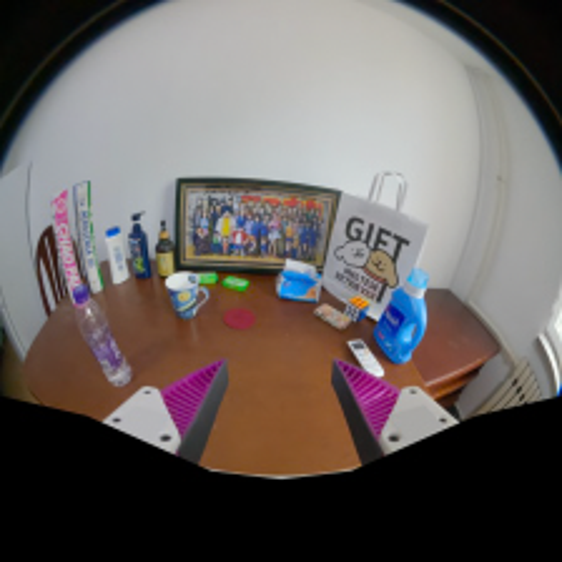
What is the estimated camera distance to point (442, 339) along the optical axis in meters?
0.697

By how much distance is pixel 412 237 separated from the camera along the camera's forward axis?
0.506 meters

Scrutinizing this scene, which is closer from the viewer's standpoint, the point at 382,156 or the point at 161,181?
the point at 161,181

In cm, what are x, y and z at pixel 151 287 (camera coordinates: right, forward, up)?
(-44.3, 65.0, -2.5)

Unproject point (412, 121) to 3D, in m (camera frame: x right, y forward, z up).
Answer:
(0.611, 0.666, 0.741)

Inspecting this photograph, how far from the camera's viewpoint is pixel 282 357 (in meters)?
0.493

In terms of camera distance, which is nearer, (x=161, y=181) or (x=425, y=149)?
(x=161, y=181)

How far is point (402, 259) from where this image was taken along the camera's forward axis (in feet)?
1.783

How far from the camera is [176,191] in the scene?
2.157ft

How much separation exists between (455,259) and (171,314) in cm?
157.1

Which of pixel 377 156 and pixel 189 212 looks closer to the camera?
pixel 189 212

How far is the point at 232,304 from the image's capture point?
2.106ft

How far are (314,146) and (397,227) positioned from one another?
450mm

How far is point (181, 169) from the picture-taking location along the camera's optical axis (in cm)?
68.0

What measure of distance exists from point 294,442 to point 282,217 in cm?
69.5

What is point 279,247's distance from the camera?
80.9 cm

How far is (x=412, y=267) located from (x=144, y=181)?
97.3 centimetres
